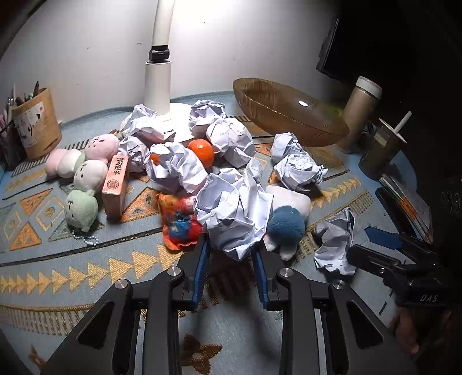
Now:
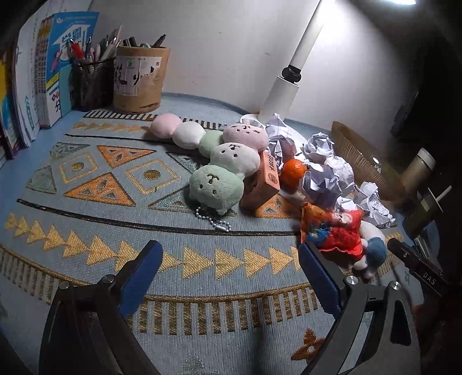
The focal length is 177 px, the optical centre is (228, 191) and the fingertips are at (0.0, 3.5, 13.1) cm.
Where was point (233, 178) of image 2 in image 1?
[82, 198]
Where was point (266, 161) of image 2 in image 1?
[111, 167]
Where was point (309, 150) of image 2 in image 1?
[192, 124]
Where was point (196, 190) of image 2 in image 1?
[66, 217]
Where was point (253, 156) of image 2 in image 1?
[96, 169]
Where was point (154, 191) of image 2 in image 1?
[50, 226]
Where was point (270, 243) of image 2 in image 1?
[134, 247]
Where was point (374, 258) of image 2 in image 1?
[281, 236]
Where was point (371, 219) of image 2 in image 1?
[288, 178]
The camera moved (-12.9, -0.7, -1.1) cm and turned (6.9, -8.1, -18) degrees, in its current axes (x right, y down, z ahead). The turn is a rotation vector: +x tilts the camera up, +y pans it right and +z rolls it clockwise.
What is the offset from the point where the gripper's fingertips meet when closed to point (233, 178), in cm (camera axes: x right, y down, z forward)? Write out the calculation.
Same point in image 1: (82, 198)
Lens distortion: too large to triangulate
Estimated depth: about 16.4 cm
Right of the camera = (x - centre x) * depth / focal length = (233 - 228) * 16.4 / 177 = 0.5 cm
Down from the camera = (y - centre y) * depth / focal length = (178 - 191) * 16.4 / 177 = -1.2 cm
From the fingertips = (right, down, depth) - fingertips = (0.5, -1.2, 16.4) - (0.0, 3.5, 13.1) = (0.5, -4.7, 3.3) cm
Between the fingers? no
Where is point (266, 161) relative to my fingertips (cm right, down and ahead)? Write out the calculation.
Same point in image 1: (111, 167)
Lens distortion: too large to triangulate
Estimated depth: about 18.4 cm
Right of the camera = (x - centre x) * depth / focal length = (266 - 228) * 18.4 / 177 = 4.0 cm
Down from the camera = (y - centre y) * depth / focal length = (161 - 191) * 18.4 / 177 = -3.1 cm
From the fingertips = (right, down, depth) - fingertips = (4.0, -3.1, 18.4) - (0.0, 3.5, 13.1) = (4.0, -6.6, 5.3) cm
Between the fingers? no
